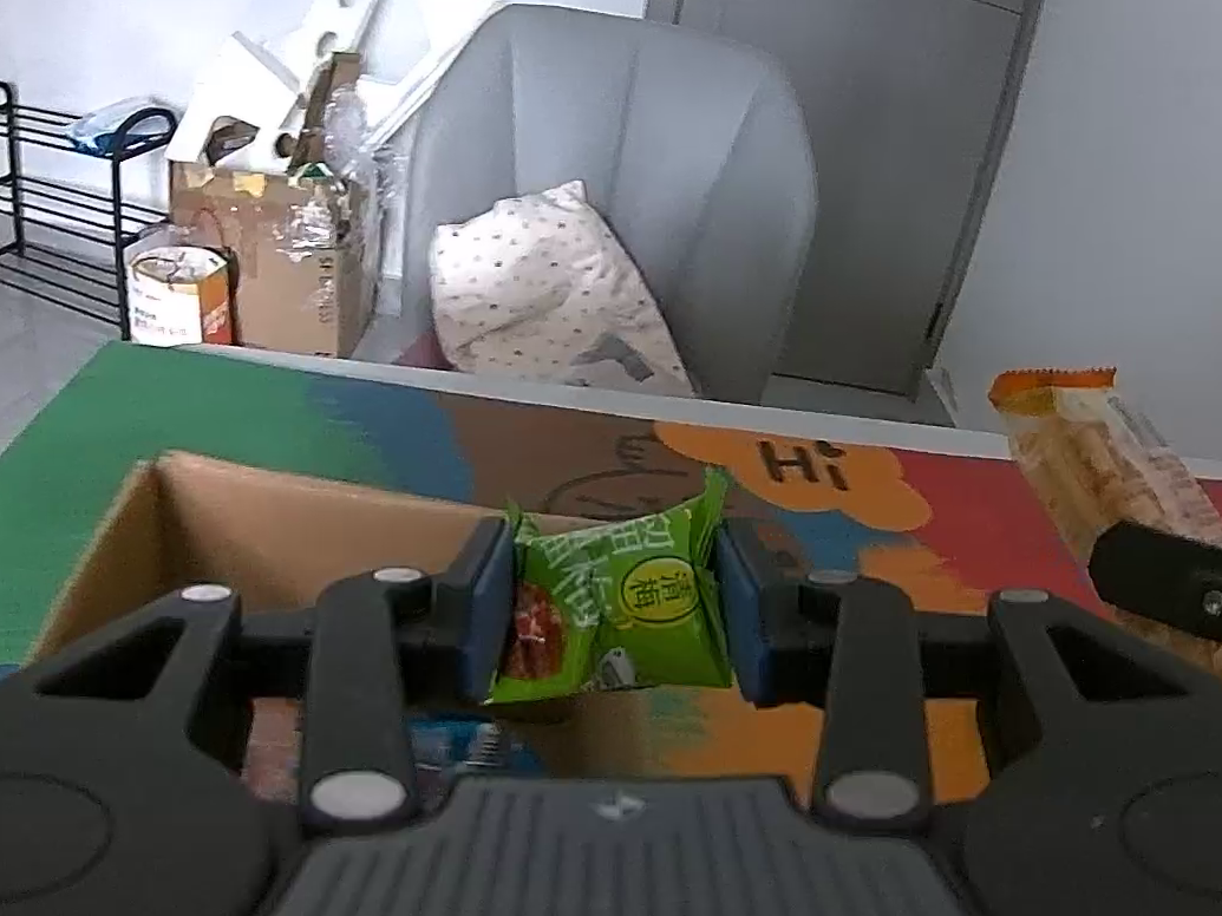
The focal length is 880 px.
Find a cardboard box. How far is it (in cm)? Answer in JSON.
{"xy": [189, 517], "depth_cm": 25.7}
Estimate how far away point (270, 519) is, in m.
0.259
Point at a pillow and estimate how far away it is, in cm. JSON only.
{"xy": [537, 293], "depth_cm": 96.2}
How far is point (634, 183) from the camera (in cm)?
106.6
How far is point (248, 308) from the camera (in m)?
1.753
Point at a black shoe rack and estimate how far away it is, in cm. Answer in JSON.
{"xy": [84, 272], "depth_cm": 198.6}
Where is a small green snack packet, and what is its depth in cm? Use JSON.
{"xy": [615, 608], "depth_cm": 13.6}
